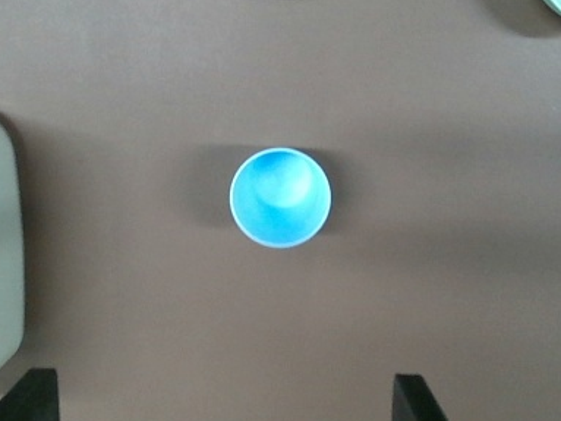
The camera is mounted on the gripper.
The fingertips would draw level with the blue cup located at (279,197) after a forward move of 352mm.
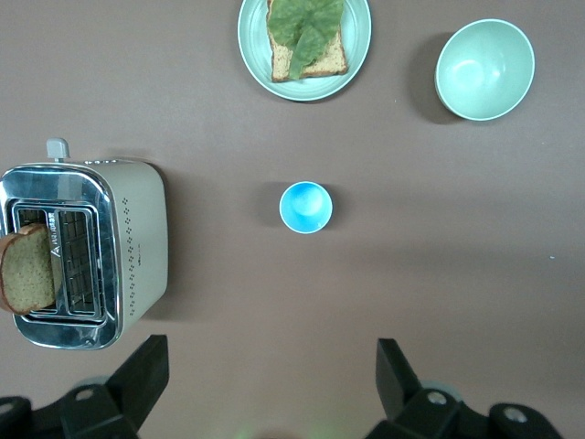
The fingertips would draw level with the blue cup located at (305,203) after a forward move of 437mm.
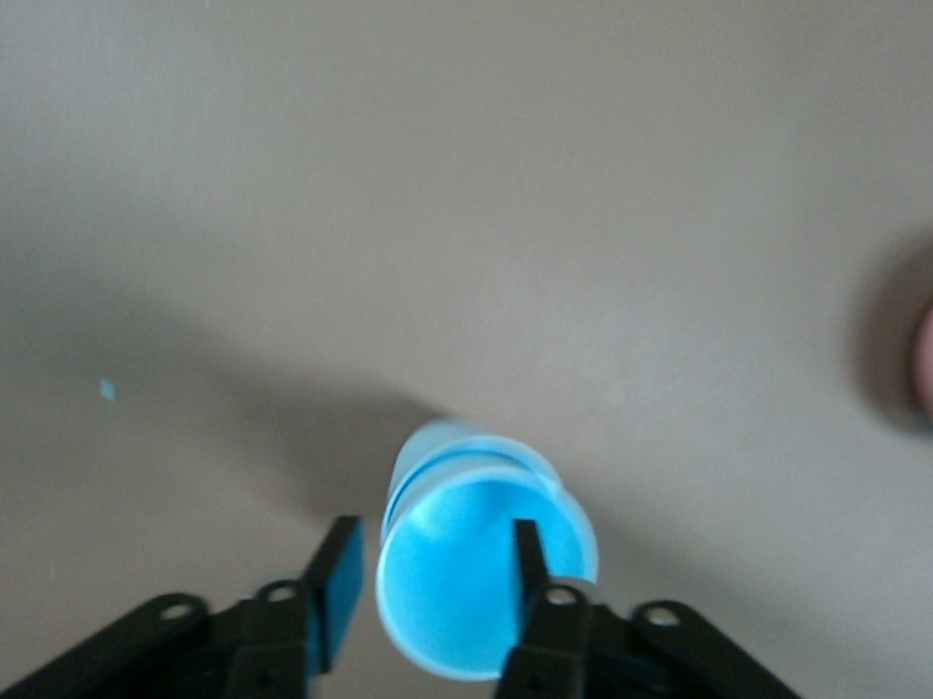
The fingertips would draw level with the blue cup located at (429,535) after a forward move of 83mm.
